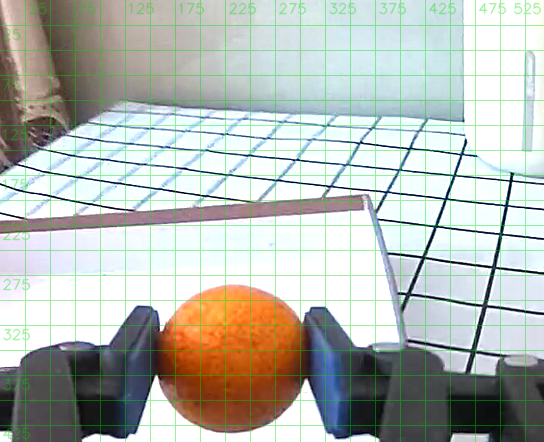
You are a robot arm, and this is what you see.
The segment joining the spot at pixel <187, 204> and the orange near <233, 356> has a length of 38.5 centimeters.
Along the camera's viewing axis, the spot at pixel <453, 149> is 52.7 centimeters out.
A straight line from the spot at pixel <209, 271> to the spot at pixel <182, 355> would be 28.2 centimeters long.
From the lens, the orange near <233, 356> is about 12.0 centimeters away.
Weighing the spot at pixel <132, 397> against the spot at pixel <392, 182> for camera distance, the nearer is the spot at pixel <132, 397>.
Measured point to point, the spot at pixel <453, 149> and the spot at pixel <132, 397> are 47.4 centimeters apart.
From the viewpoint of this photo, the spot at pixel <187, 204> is 49.8 centimeters away.
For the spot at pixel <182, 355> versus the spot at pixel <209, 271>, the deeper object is the spot at pixel <209, 271>.
